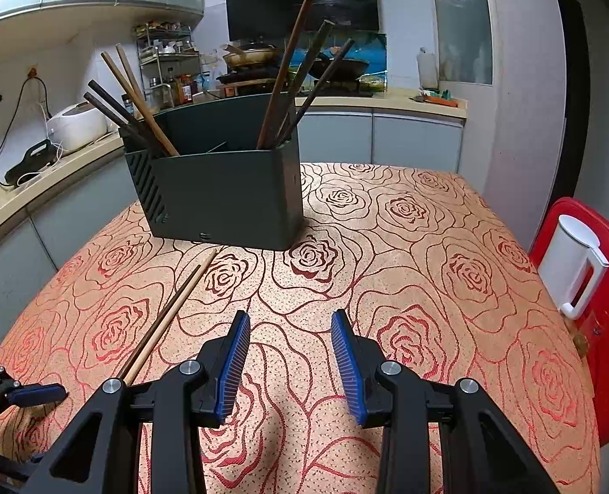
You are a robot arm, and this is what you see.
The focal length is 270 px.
Which is the closer of the two, the spot at pixel [356, 123] or the rose-patterned tablecloth at pixel [423, 272]?
[a] the spot at pixel [356, 123] [b] the rose-patterned tablecloth at pixel [423, 272]
[b] the rose-patterned tablecloth at pixel [423, 272]
I need to know which of the spot at pixel [407, 128] and the spot at pixel [136, 390] is farther from the camera.
[a] the spot at pixel [407, 128] [b] the spot at pixel [136, 390]
[a] the spot at pixel [407, 128]
Could you estimate how far the spot at pixel [204, 403] is from the camera?
[a] 0.11 m [b] 0.32 m [c] 0.06 m [d] 0.19 m
[c] 0.06 m
The spot at pixel [404, 261] — depth?
[a] 0.27 m [b] 0.14 m [c] 0.50 m
[a] 0.27 m
camera to the spot at pixel [385, 333] distance pls
[a] 0.20 m [b] 0.43 m [c] 0.92 m
[a] 0.20 m
I'd like the distance from the camera to the spot at pixel [125, 319].
[a] 0.33 m [b] 0.21 m
[b] 0.21 m
